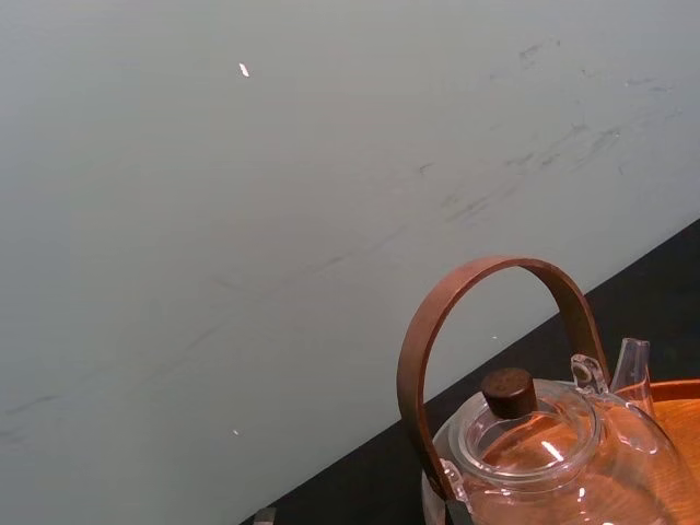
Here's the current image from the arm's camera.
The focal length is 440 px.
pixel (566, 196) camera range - 47.4 cm
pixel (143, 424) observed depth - 39.8 cm
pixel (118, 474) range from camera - 40.1 cm
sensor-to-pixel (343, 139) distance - 39.8 cm
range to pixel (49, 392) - 37.4 cm
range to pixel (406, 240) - 43.1 cm
